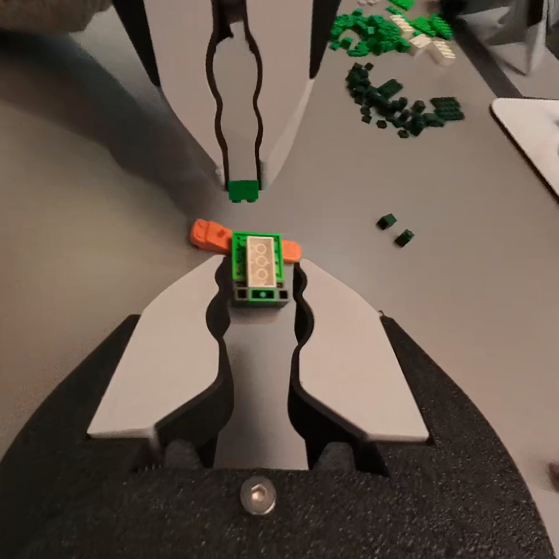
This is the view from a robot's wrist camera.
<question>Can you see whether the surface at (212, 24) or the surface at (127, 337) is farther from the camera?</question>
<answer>surface at (212, 24)</answer>
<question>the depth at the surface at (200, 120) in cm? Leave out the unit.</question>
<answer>14.0</answer>
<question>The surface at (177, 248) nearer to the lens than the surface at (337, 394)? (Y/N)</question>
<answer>N</answer>
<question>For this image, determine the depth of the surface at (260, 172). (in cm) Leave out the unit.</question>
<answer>15.9</answer>
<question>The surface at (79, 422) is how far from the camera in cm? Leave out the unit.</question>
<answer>6.0</answer>
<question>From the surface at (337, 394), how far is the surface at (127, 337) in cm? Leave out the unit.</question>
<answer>5.8</answer>
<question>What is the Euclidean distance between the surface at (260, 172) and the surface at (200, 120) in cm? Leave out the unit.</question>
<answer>3.7</answer>
